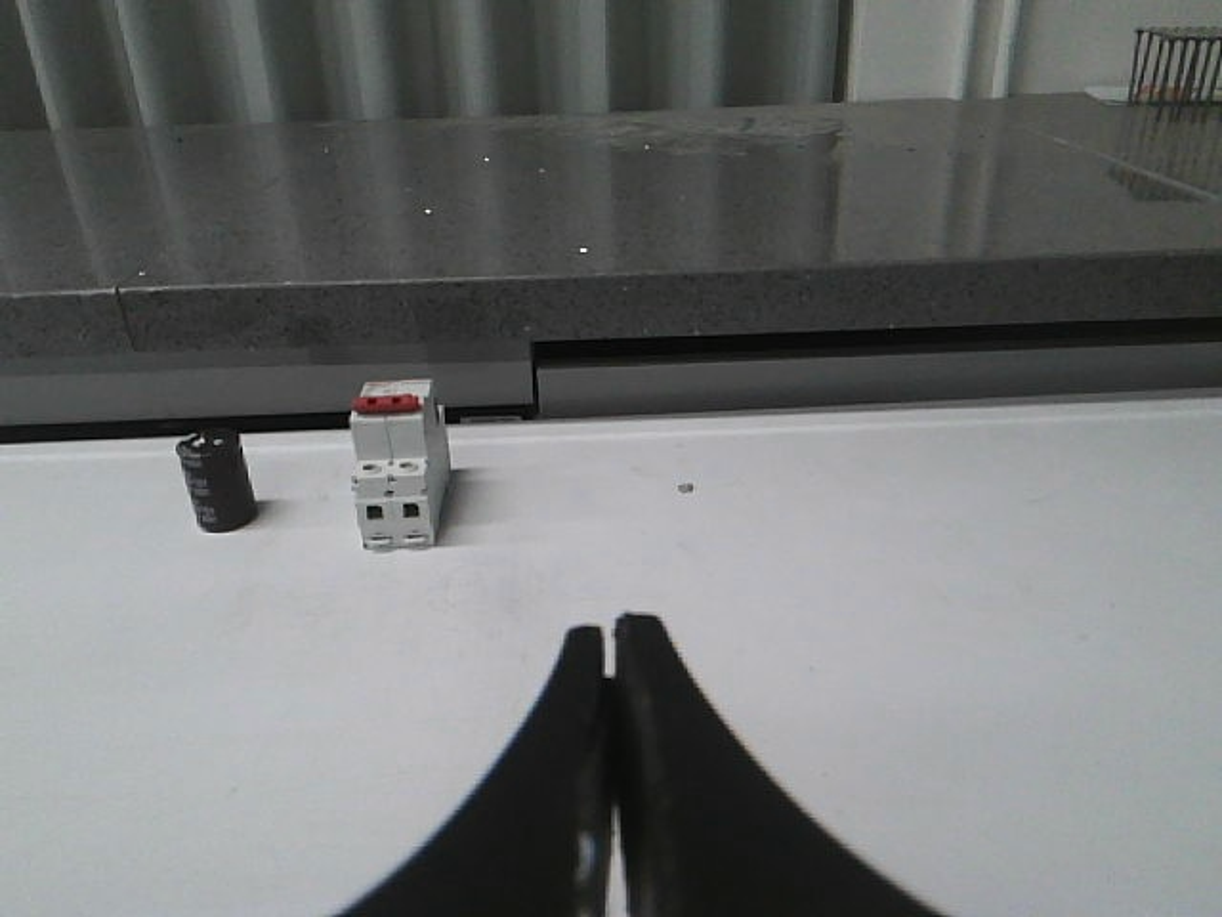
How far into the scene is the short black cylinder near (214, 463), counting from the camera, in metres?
0.47 metres
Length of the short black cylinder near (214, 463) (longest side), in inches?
2 inches
